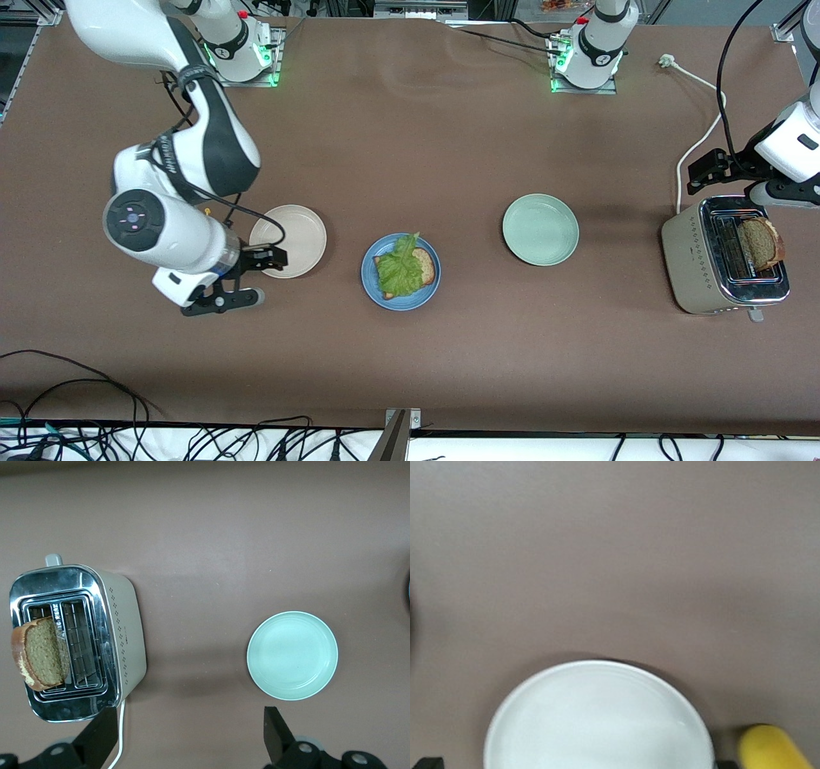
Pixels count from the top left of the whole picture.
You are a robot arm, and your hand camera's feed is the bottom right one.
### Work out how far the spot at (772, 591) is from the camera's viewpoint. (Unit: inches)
15.1

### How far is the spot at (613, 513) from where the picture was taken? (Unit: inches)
14.9

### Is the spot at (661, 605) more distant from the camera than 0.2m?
yes

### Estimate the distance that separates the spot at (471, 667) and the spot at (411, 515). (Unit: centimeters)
14.1

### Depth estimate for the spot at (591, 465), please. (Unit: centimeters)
37.0

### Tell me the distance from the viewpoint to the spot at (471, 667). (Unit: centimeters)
41.1

